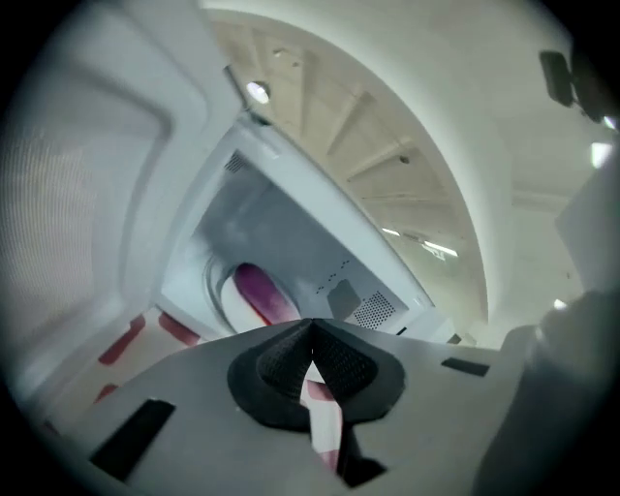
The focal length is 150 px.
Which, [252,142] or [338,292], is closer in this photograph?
[252,142]

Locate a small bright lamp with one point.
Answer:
(257, 92)

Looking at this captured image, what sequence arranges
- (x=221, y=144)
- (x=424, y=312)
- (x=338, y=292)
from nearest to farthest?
(x=221, y=144) < (x=424, y=312) < (x=338, y=292)

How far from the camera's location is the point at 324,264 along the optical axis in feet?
1.33

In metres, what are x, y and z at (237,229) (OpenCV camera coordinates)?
(-0.180, -0.042, 0.341)

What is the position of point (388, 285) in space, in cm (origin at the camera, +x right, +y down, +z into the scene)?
(9.4, 4.7, 16.0)

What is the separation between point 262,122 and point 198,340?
27.2 cm

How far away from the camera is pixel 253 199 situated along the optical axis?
1.056 ft

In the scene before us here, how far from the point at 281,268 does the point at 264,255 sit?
0.06 m

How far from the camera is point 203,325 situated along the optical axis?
0.500ft

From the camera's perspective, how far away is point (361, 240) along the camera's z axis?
0.449 ft

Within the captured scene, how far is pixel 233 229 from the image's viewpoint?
1.085 feet

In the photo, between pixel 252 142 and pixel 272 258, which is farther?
pixel 272 258

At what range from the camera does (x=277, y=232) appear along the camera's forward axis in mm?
374

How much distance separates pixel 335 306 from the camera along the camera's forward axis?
0.33m

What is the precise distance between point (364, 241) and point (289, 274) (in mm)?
301

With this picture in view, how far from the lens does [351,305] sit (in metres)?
0.29

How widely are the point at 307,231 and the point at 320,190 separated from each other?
0.26 metres
